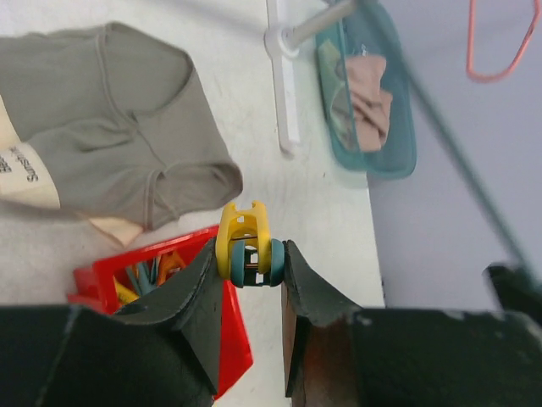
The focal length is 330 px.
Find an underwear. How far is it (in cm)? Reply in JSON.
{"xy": [110, 136], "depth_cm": 30.6}
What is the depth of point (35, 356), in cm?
3.1
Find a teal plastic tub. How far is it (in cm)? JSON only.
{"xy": [351, 37], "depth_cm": 75.8}
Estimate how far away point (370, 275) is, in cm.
70.7
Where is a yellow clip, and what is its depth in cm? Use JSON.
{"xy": [247, 225], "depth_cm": 14.6}
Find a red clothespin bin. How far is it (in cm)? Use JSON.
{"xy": [95, 280], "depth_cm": 23.0}
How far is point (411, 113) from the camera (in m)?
0.732
